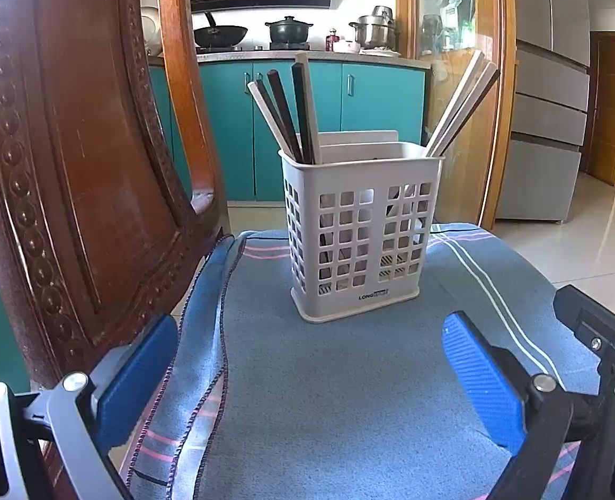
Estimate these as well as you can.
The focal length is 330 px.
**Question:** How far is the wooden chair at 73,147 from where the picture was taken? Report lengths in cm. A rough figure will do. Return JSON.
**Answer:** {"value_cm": 13}

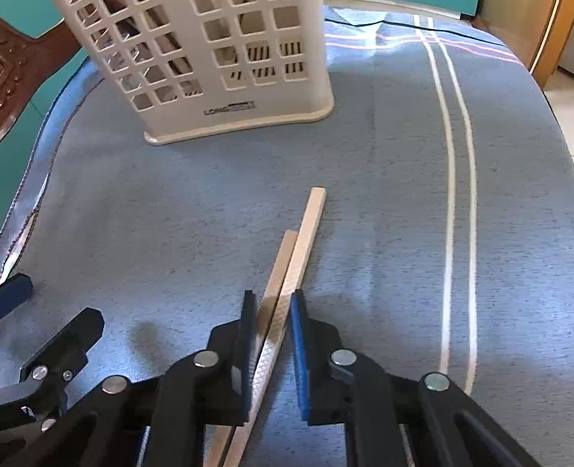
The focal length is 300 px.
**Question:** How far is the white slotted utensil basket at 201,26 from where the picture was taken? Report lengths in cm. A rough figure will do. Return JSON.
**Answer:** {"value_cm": 11}

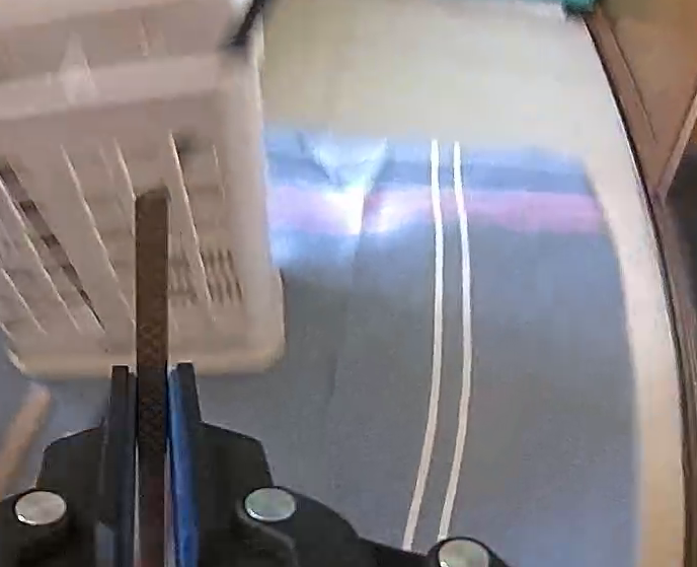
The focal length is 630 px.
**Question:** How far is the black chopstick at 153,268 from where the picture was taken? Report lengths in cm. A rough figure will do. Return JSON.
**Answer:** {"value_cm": 13}

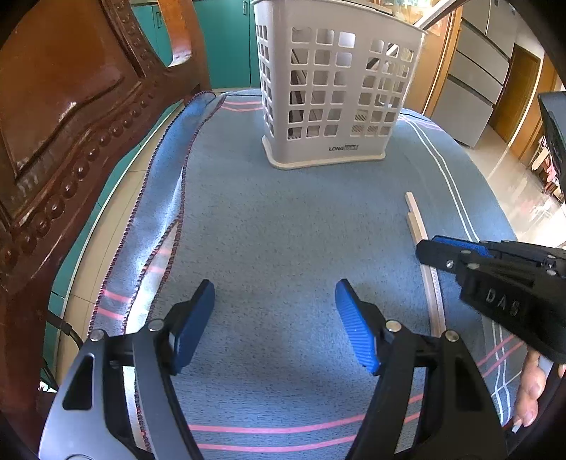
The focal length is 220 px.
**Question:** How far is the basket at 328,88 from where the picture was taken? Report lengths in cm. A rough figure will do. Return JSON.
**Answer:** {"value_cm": 13}

